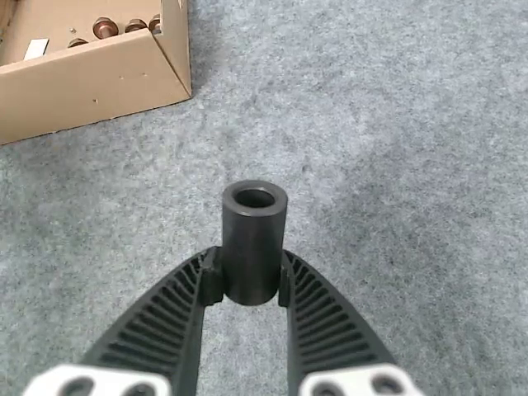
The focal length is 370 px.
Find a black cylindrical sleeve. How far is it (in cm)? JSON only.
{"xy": [255, 223], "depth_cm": 10.8}
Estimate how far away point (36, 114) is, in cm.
28.1
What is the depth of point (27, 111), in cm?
27.8
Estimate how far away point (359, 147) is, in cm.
25.0
